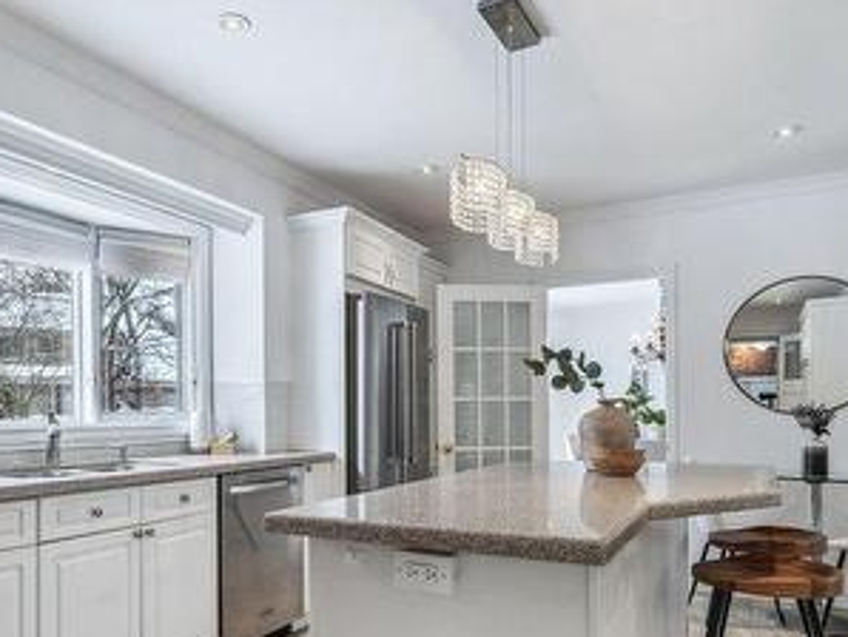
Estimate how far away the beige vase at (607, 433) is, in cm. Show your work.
Edges: (611, 398), (611, 477)
True size ≈ 26.1 cm
Size in the image = 477 − 398 = 79 px
Focal length ≈ 720 px
Depth = focal length × true size / size in the image = 720 × 26.1 / 79 = 237.9 cm
